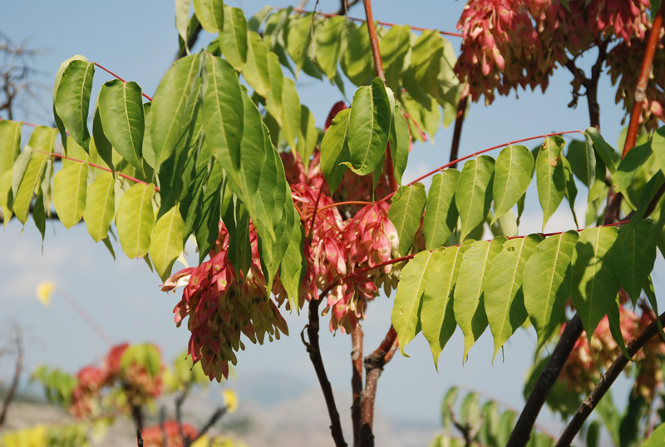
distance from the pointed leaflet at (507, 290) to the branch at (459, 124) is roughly 36.1 centimetres
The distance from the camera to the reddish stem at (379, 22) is 101.3 centimetres.
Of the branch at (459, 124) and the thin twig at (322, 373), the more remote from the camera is the branch.
